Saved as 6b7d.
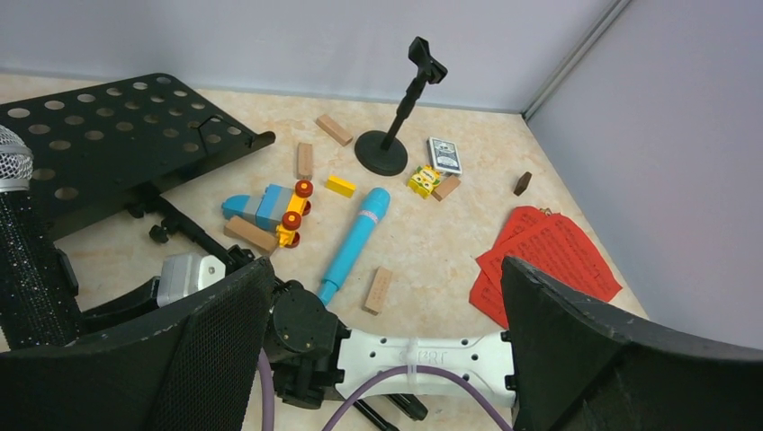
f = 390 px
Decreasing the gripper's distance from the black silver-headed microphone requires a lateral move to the left.
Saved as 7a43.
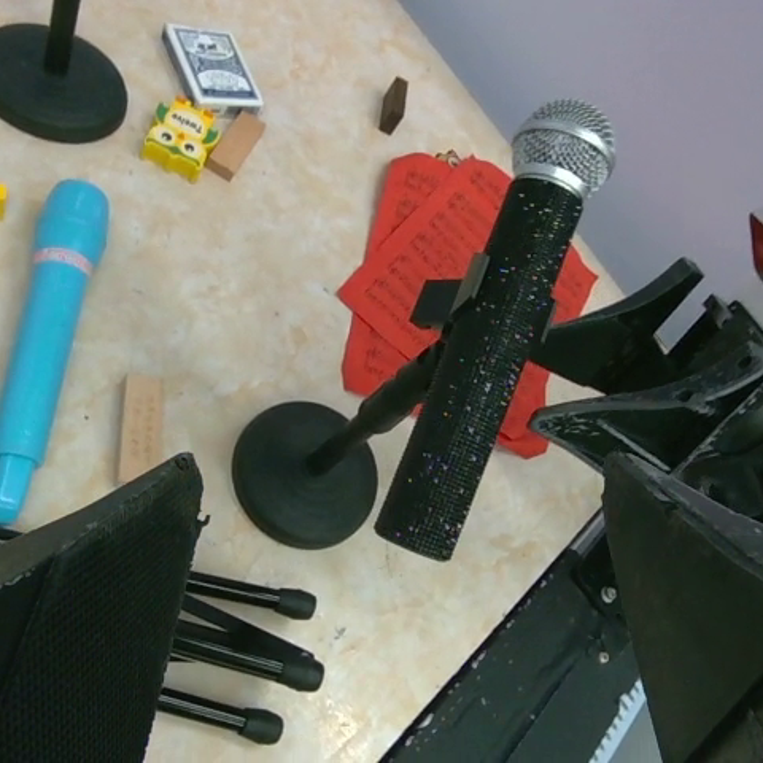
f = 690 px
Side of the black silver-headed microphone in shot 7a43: right.
